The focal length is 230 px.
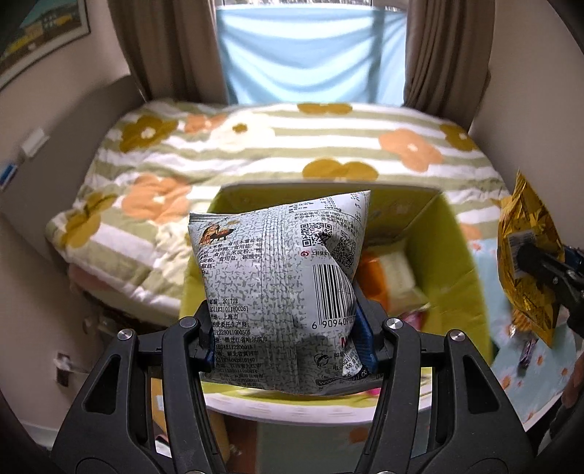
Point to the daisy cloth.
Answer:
(533,368)

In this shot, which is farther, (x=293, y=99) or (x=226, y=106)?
(x=293, y=99)

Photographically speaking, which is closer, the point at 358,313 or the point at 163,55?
the point at 358,313

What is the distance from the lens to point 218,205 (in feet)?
0.873

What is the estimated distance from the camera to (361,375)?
7.1 cm

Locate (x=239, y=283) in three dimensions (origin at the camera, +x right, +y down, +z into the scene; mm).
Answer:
(-19, 23, 79)

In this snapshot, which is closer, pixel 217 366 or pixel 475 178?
pixel 217 366

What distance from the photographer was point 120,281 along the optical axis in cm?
48.1

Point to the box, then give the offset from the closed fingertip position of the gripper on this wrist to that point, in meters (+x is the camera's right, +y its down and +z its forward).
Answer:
(464, 255), offset (0.210, 0.006, 0.082)

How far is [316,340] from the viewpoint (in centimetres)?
7.2

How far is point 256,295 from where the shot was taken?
77 mm

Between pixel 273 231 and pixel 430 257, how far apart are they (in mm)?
279

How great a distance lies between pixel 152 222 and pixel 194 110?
777 mm

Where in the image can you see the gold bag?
(512, 289)

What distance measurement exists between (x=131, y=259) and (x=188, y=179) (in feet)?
1.198

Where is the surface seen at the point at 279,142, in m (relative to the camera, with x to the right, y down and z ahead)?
(-0.048, -0.319, 0.853)

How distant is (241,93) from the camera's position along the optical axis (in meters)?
1.259

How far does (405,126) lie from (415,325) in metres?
0.970

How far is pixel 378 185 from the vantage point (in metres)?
0.263

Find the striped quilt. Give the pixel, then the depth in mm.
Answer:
(277, 153), 819 mm

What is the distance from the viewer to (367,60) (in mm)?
1041

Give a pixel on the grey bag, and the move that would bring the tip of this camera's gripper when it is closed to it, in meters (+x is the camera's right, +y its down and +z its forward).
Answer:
[277, 287], offset (-0.005, -0.012, -0.053)
